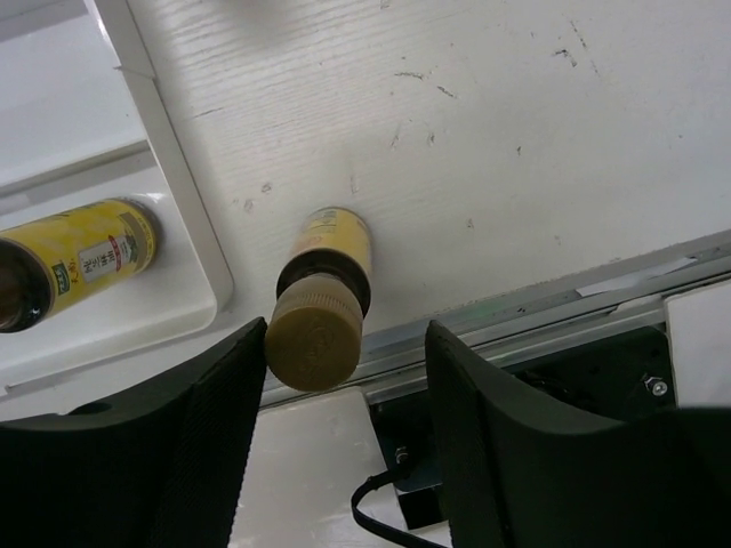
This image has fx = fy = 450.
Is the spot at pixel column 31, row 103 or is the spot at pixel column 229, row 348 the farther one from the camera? spot at pixel column 31, row 103
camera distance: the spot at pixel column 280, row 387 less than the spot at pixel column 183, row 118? No
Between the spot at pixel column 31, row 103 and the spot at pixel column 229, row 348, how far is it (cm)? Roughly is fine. 23
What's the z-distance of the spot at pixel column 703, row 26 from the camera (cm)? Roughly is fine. 24
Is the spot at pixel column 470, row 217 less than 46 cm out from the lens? Yes
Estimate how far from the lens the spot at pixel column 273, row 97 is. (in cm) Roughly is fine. 25
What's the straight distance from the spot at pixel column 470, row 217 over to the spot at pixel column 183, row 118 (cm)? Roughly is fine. 17
